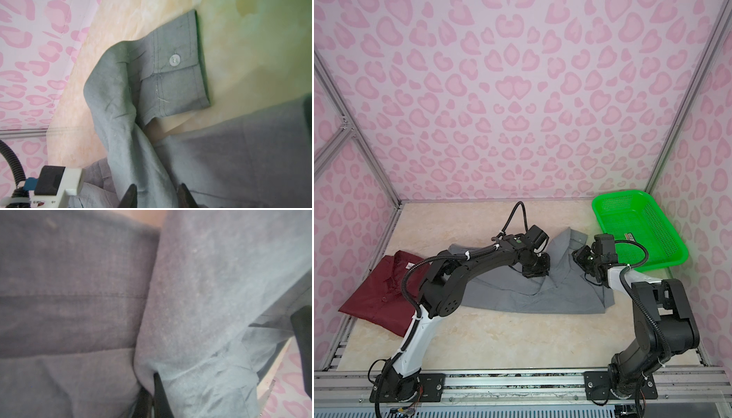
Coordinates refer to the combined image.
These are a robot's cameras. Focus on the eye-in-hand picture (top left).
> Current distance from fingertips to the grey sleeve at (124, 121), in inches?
Estimated at 2.9 inches.
